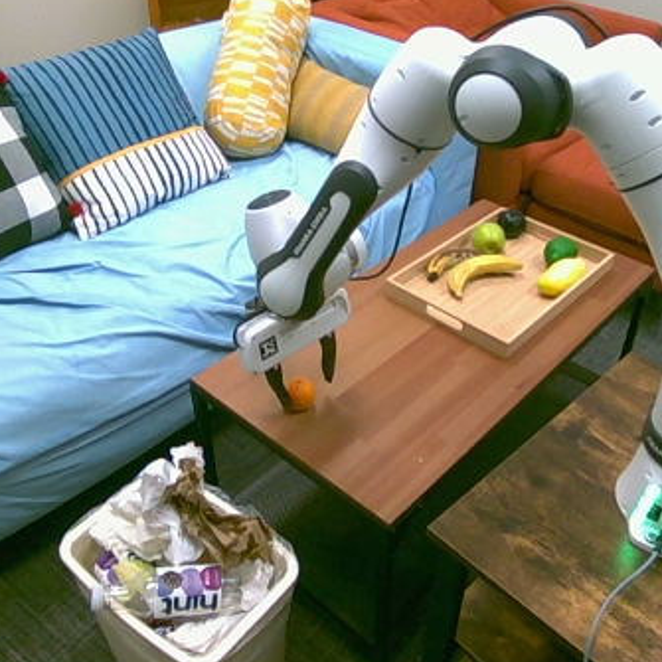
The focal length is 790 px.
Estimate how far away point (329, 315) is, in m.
1.241
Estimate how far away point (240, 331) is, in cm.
115.3
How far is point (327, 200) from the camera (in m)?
0.949
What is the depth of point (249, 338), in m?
1.152
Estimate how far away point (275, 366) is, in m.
1.209
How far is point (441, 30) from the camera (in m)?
0.864
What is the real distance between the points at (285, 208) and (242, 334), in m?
0.203
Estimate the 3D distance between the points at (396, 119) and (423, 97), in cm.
4.3
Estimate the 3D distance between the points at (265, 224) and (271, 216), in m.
0.014
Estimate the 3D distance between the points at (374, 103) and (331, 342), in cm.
46.9
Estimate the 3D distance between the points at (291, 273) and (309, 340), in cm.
24.6
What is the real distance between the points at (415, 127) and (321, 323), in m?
0.432
